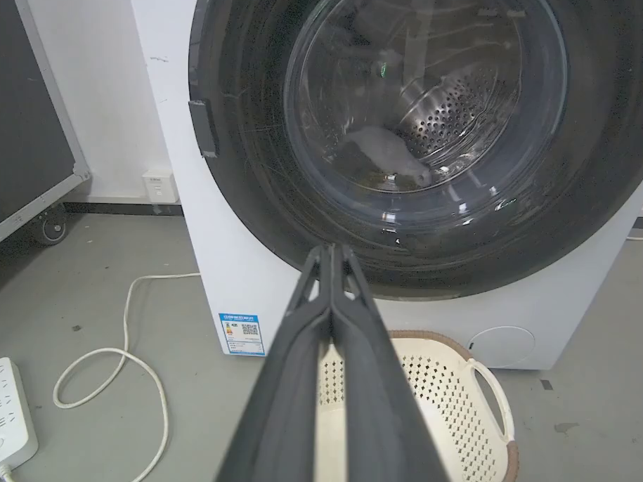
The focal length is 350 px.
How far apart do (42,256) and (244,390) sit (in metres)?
0.812

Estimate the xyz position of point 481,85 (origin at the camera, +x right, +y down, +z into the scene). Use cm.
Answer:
(18.6, -18.2, 38.5)

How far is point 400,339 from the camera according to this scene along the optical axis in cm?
53.5

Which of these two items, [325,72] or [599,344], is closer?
[325,72]

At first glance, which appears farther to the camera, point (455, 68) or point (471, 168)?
point (471, 168)

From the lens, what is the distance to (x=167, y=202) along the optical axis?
44.56 inches

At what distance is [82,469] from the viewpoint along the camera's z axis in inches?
21.05

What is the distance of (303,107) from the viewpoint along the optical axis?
406 mm

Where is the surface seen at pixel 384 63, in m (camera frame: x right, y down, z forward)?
(0.072, -0.204, 0.384)

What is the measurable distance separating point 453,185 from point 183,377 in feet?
1.925

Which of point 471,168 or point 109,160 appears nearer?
point 471,168

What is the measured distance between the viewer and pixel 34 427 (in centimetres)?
59.3

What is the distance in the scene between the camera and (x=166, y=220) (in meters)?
1.148

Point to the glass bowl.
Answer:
(429, 95)

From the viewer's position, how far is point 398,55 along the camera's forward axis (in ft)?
1.237

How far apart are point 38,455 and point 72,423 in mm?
61

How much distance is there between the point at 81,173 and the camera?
42.43 inches

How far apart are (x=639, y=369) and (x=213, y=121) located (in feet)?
2.807
